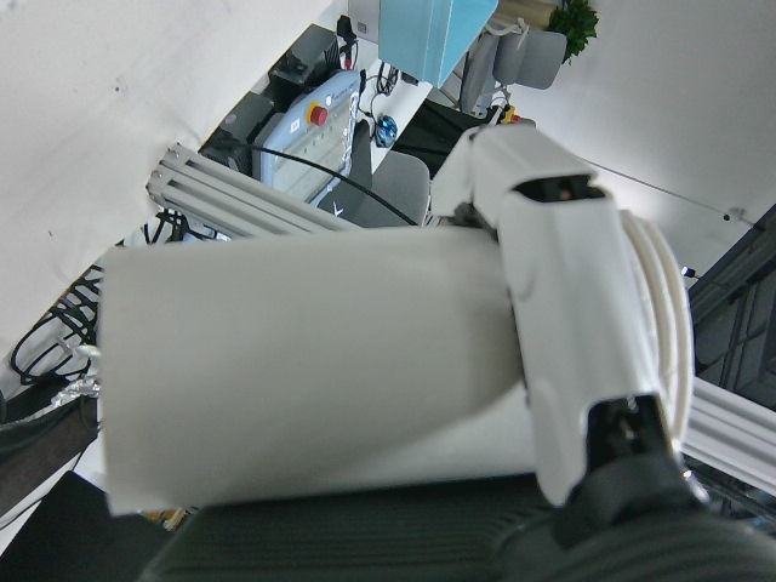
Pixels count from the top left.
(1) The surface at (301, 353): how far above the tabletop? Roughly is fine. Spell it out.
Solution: Three hundred seventy-three millimetres
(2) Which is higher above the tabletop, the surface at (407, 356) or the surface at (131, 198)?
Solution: The surface at (407, 356)
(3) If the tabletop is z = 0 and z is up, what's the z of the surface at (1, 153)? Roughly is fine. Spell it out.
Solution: Zero millimetres
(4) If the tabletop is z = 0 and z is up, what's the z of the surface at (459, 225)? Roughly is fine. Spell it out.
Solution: Three hundred eighty-eight millimetres
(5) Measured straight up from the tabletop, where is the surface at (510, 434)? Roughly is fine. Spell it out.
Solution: Four hundred nineteen millimetres
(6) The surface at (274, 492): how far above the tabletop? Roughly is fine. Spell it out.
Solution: Three hundred seventy-nine millimetres
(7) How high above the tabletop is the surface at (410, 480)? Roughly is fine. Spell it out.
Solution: Four hundred four millimetres
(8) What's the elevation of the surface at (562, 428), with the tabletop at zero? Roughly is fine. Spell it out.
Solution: Four hundred twenty-four millimetres
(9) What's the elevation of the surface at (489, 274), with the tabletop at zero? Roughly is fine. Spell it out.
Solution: Four hundred millimetres
